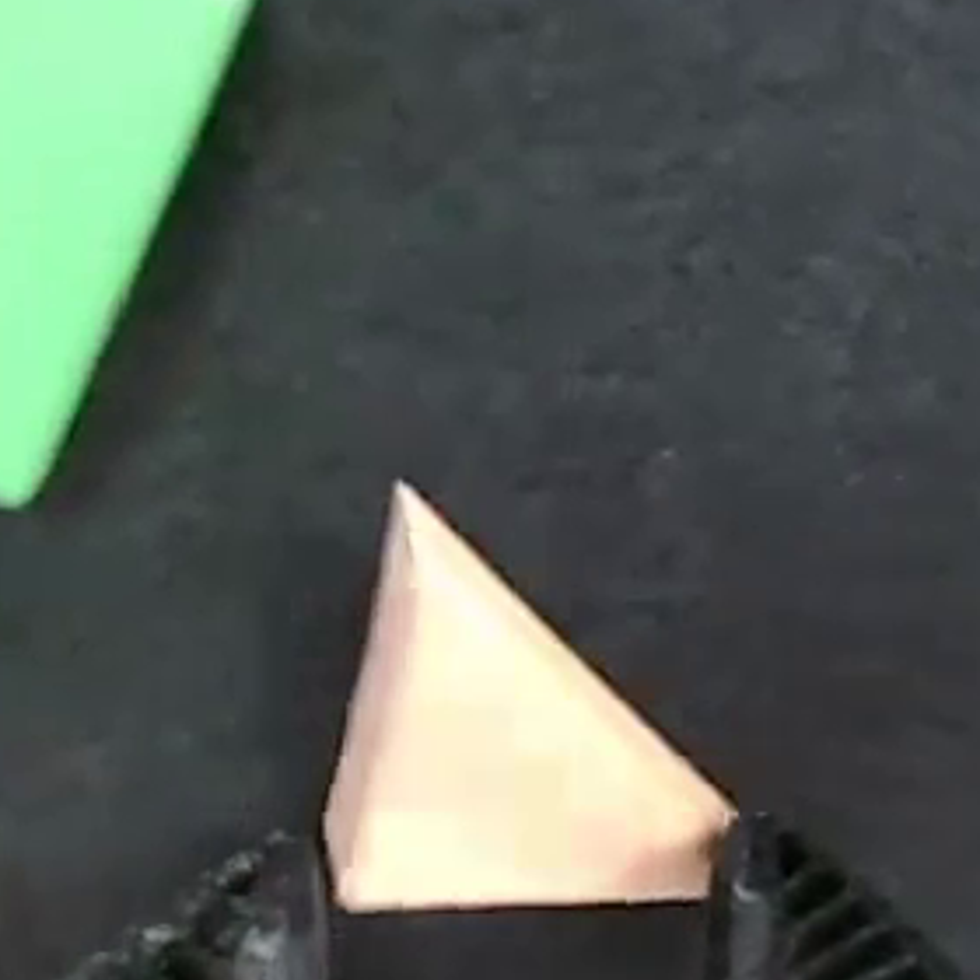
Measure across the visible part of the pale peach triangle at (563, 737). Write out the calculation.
Real size: about 2.8 cm
Endpoints: (353, 693), (692, 765)
Size in pixels = sqrt((692 - 353)^2 + (765 - 693)^2) = 347 px
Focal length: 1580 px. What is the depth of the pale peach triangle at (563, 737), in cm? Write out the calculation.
Depth = focal length * real size / size in pixels = 1580 * 2.8 / 347 = 12.7 cm
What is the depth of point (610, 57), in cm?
11.1
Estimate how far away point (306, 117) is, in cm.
11.0
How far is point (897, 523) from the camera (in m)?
0.13
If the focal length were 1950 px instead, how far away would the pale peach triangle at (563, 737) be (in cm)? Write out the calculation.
Depth = focal length * real size / size in pixels = 1950 * 2.8 / 347 = 15.7 cm
